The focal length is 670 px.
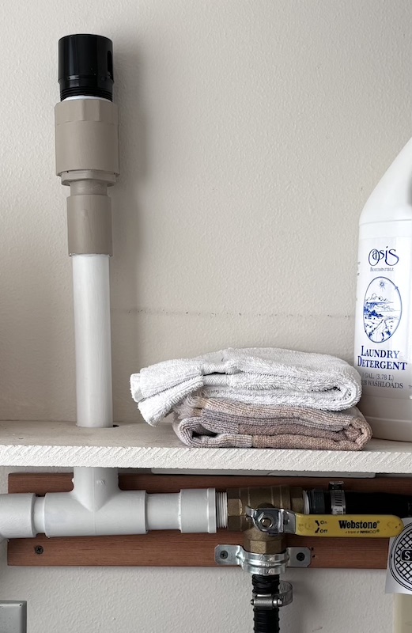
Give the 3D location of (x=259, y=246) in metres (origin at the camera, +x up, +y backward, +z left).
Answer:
(0.10, -0.92, -0.07)

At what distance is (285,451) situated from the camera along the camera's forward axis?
0.73m

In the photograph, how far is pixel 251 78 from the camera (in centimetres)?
91

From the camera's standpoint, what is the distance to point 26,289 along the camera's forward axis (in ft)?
3.06

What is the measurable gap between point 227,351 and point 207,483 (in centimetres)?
20

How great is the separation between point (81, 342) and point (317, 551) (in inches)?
17.0

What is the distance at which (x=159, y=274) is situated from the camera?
93 cm

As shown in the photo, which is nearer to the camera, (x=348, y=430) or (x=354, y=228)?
(x=348, y=430)

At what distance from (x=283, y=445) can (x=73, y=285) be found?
353 mm

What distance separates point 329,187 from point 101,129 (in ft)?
1.03

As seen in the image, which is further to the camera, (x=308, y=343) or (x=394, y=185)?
(x=308, y=343)

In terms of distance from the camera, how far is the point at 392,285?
774 mm

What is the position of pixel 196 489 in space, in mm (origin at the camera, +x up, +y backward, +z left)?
(-233, -904, 13)

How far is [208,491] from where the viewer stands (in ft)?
2.92

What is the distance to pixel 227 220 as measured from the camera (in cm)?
92

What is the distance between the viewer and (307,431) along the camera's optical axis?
29.2 inches

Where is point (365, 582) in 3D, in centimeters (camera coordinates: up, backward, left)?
(-37, -94, -22)

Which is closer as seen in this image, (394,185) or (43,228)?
(394,185)

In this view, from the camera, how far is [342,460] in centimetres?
73

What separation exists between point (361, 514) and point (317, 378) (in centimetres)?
20

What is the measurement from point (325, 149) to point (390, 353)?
303 millimetres
